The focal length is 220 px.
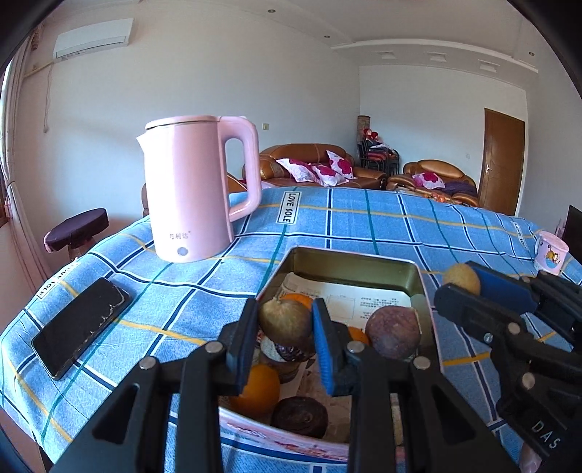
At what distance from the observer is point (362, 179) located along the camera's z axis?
292.7cm

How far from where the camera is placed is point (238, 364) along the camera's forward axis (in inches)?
2.83

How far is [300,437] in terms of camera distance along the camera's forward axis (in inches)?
3.11

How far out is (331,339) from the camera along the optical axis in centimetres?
8.3

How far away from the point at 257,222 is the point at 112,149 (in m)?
1.973

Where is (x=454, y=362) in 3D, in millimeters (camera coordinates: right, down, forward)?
(160, 107, 143)

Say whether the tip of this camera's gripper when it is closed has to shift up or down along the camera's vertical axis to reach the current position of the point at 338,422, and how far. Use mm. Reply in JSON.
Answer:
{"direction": "down", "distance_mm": 87}

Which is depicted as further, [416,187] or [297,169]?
[416,187]

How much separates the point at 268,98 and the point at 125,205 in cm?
209.7

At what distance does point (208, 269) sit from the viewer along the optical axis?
0.294m

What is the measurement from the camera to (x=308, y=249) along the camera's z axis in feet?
0.840

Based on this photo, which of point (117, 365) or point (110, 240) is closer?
point (117, 365)

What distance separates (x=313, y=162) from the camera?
109.59 inches

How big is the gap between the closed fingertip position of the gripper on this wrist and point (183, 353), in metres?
0.111

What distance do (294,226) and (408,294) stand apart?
0.227 meters

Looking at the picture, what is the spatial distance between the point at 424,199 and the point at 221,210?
1.389ft

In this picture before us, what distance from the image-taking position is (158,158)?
253 millimetres

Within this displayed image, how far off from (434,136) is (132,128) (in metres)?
4.439

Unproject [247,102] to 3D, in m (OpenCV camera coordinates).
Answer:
(-0.442, -1.722, 2.188)

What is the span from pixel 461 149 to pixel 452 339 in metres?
4.277

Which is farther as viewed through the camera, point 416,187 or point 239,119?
point 416,187

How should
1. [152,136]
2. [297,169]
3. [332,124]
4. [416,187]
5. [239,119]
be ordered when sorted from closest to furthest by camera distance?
[152,136] < [239,119] < [297,169] < [416,187] < [332,124]

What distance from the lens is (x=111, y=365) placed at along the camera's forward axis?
0.465 ft

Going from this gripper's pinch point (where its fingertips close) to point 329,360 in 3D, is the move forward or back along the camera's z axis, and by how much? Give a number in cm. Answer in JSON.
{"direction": "back", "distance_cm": 5.7}

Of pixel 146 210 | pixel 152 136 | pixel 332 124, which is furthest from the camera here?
pixel 332 124

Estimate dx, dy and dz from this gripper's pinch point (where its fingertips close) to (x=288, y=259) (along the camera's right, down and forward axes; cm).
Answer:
(0.4, -2.3, 11.5)

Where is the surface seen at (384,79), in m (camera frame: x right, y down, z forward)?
(1.973, -3.364, 3.115)
